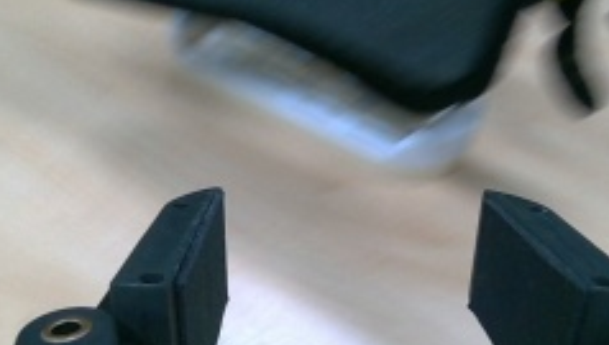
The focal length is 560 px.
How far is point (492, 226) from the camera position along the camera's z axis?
0.100m

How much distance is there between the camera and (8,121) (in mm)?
255

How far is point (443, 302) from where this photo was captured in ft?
0.642

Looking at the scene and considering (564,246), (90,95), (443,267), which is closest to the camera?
(564,246)

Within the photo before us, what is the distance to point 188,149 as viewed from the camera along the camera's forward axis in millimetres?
247

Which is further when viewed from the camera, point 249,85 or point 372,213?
point 249,85

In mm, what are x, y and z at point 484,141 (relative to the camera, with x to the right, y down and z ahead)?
(84, -14, 259)

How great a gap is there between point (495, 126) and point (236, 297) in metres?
0.152

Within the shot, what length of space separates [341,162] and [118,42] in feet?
0.478

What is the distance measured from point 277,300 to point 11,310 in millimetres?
91

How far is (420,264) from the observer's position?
20.8 centimetres

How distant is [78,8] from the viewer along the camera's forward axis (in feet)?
1.077

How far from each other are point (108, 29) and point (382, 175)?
17.8 cm

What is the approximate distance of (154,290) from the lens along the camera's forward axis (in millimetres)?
71

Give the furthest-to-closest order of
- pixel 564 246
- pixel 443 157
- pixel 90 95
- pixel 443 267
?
1. pixel 90 95
2. pixel 443 157
3. pixel 443 267
4. pixel 564 246

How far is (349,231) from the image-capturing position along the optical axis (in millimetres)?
218

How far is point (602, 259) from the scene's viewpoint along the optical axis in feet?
0.261

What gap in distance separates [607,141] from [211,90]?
192mm

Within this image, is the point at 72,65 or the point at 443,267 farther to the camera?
the point at 72,65

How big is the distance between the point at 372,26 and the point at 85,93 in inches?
5.83

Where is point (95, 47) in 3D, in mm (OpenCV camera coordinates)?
(-111, -66, 301)

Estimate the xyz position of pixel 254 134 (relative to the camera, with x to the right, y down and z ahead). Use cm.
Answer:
(-2.3, -1.7, 25.6)

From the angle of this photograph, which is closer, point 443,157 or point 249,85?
point 443,157
